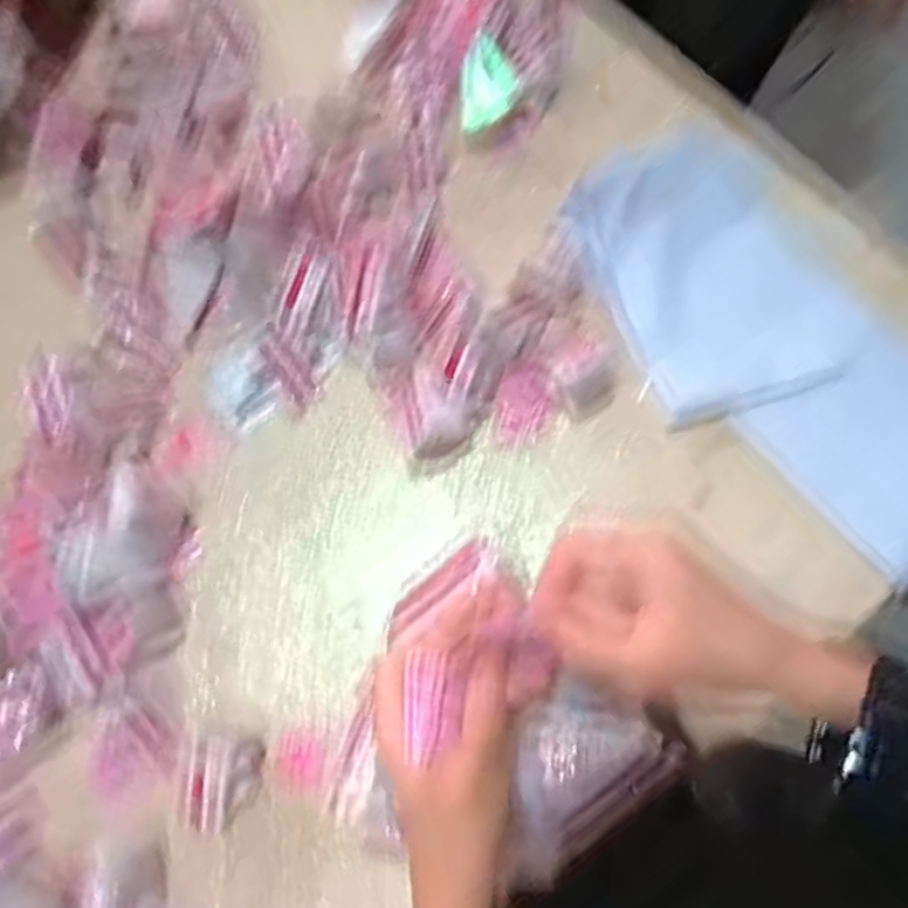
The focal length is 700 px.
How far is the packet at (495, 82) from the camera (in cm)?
82.0
